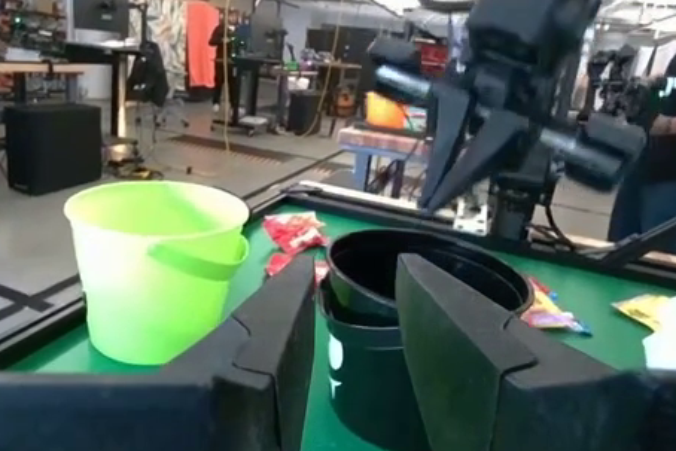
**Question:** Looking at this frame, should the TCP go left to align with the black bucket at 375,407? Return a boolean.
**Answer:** False

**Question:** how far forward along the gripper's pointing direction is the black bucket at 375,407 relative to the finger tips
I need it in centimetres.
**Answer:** About 15.1 centimetres.

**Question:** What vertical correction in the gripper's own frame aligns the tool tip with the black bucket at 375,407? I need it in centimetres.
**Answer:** 18.0 centimetres down.

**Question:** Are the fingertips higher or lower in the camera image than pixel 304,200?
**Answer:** Lower.

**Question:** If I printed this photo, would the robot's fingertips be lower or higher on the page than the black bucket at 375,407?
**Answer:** Higher.

